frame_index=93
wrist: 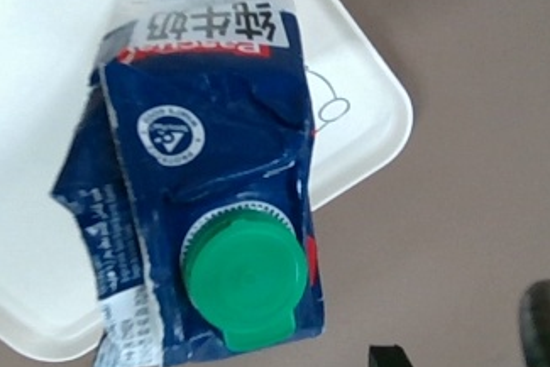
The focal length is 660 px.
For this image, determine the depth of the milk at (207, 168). Around 16.2 cm.
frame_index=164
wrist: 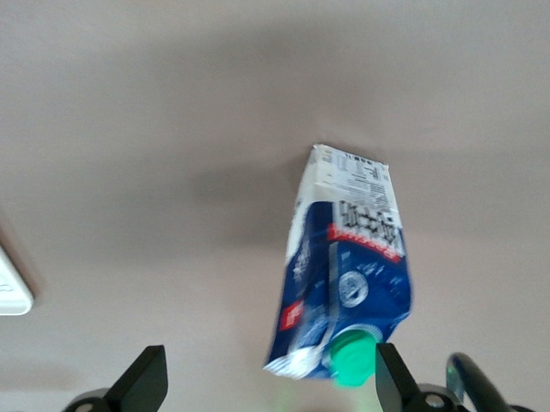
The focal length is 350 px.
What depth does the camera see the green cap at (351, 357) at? Close to 19.5 cm.
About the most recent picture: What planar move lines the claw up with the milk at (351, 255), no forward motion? That's 4.4 cm to the right and 3.5 cm up.
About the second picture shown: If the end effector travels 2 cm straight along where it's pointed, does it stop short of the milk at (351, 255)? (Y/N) Y
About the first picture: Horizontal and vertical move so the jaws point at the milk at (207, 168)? I'd say 0.8 cm to the right and 4.8 cm up.
